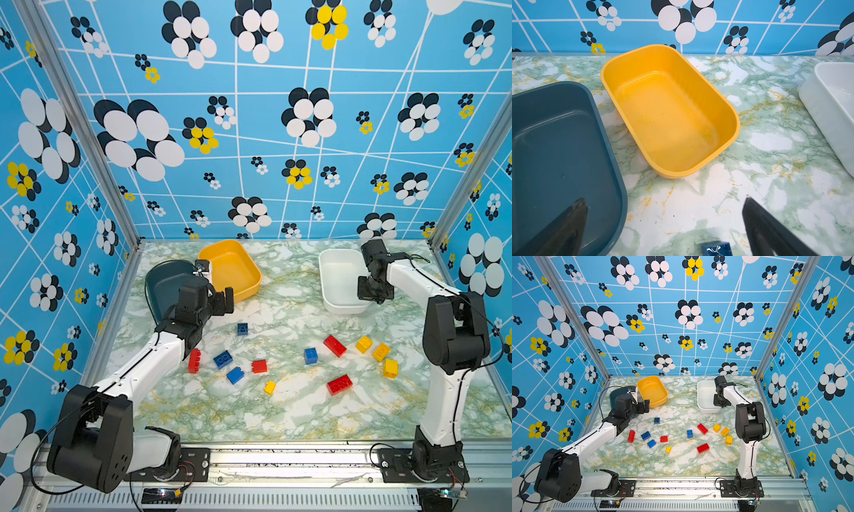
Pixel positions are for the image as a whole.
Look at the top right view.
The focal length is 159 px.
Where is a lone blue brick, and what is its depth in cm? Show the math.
Position in the image: (718, 254)
Endpoints: (703, 254), (732, 254)
Apparent size = 732 - 703 = 29 px
True size ~ 3.5 cm
Depth = focal length * true size / apparent size = 159 * 3.5 / 29 = 19.2 cm
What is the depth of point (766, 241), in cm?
7.5
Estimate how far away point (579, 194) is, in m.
0.24
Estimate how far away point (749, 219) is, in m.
0.09
